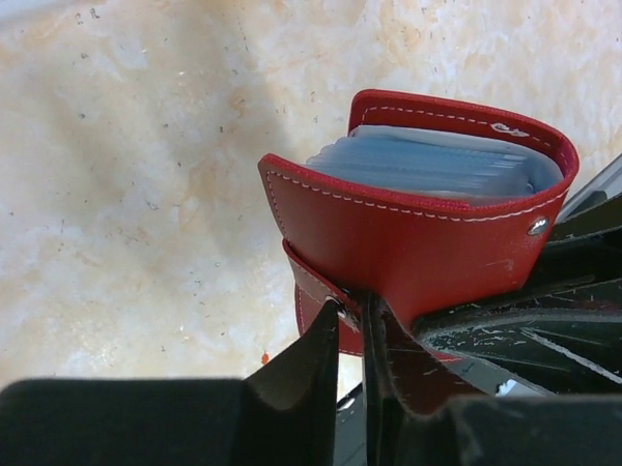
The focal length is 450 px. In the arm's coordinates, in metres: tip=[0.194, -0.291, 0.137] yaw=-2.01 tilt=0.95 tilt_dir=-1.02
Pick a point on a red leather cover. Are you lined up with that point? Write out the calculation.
Red leather cover: at (437, 253)
Where the gripper would land if it went straight down: (217, 262)
Error right in the image ≈ 0.003 m
Error up in the image ≈ 0.020 m
Image right, in the arm's axes = (cos(yaw), sin(yaw)) = (cos(-2.01), sin(-2.01)) = (-0.425, -0.905)
Image up, in the arm's axes = (-sin(yaw), cos(yaw)) = (0.905, -0.425)
Move = error right × image right + error up × image up = 0.003 × (-0.425, -0.905) + 0.020 × (0.905, -0.425) = (0.017, -0.011) m
New position = tip + move = (0.194, -0.291) + (0.017, -0.011) = (0.211, -0.302) m
Distance to move = √(0.017² + (-0.011)²) = 0.02025 m
Lined up (within 0.02 m)? 0.02025 ≥ 0.02, so no
